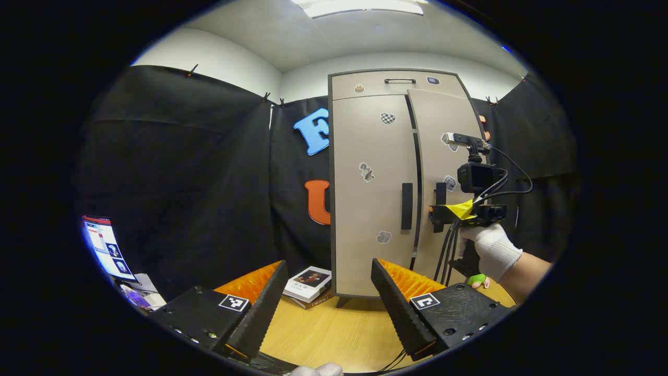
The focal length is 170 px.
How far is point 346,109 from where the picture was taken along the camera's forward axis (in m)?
0.516

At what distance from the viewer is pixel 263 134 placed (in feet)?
3.627

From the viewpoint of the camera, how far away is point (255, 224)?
1021mm

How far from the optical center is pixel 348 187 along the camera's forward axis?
1.727 ft

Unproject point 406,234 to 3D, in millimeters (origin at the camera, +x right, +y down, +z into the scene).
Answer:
(235, 161, 475)

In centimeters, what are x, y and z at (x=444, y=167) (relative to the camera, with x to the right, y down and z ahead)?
(34.0, -7.6, 42.0)

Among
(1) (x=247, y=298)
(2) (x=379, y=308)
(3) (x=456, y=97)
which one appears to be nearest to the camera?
(1) (x=247, y=298)

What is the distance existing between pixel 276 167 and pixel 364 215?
2.936ft

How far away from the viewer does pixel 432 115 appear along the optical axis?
1.392ft

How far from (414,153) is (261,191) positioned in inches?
38.47

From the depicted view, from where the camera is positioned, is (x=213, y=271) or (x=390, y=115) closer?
(x=390, y=115)

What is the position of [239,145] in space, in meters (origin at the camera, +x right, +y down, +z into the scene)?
(-0.619, -0.337, 0.958)

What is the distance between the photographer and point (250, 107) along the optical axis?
1.006 m

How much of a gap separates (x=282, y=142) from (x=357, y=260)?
3.496 feet

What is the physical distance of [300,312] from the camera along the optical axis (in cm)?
57.4

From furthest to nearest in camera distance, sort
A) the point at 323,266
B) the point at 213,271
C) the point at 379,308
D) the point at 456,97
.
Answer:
the point at 323,266 → the point at 213,271 → the point at 379,308 → the point at 456,97

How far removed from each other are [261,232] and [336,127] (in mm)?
925

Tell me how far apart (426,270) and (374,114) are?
61.8 cm

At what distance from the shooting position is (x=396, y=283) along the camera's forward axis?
0.102m

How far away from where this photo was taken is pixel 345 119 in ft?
1.705

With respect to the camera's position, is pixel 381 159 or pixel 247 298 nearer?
pixel 247 298

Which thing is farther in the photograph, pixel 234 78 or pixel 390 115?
pixel 234 78

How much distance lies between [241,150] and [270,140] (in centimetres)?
29.2
